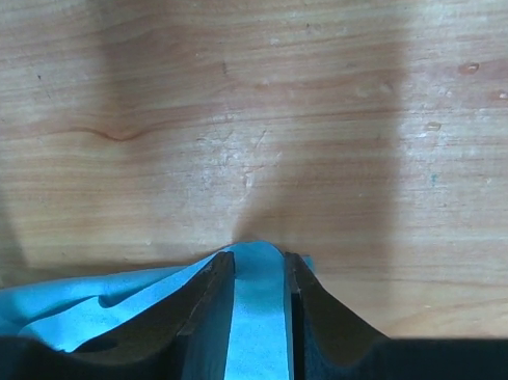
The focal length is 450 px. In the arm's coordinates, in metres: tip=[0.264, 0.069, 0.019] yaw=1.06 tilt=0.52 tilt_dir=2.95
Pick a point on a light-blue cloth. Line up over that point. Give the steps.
Light-blue cloth: at (60, 311)
Going straight down, the gripper lands at: (259, 260)
Gap right in the image ~ -0.077 m
Gap up in the image ~ -0.027 m
Image right, in the arm's axes = (cos(yaw), sin(yaw)) = (cos(1.06), sin(1.06)) = (0.489, 0.872)
Image up, in the arm's axes = (-sin(yaw), cos(yaw)) = (-0.872, 0.489)
Move = gap right * image right + gap up * image up = -0.077 * (0.489, 0.872) + (-0.027) * (-0.872, 0.489) = (-0.014, -0.080) m
New position = tip + move = (0.264, 0.069) + (-0.014, -0.080) = (0.250, -0.011) m
Length of the move = sqrt((-0.014)**2 + (-0.080)**2) = 0.081 m
Lined up before the move (within 0.02 m)? 0.081 >= 0.02, so no
